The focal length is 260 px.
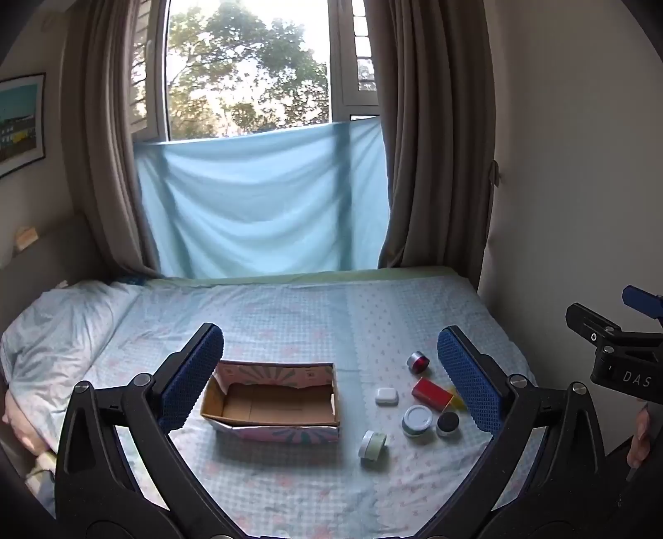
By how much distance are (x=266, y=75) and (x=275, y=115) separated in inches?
8.39

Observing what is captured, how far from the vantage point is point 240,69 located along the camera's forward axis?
91.6 cm

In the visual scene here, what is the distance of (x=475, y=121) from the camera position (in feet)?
2.694

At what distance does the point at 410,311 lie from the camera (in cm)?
86.0

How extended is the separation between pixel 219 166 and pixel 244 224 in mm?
312

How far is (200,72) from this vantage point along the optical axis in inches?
35.18

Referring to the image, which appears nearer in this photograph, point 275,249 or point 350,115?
point 350,115

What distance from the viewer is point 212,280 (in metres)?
1.081

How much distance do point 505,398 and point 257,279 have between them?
1.091 meters

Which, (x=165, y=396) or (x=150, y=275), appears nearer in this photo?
(x=165, y=396)

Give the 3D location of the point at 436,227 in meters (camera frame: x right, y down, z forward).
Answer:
(0.458, -0.118, 1.051)

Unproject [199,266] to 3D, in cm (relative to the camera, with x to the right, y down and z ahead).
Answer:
(-75.7, 7.1, 132.4)

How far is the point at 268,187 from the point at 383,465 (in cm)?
114.4

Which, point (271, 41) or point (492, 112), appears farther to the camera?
point (271, 41)

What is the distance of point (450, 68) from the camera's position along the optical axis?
28.51 inches

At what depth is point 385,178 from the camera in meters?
1.145

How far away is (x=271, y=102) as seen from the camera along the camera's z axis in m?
1.006
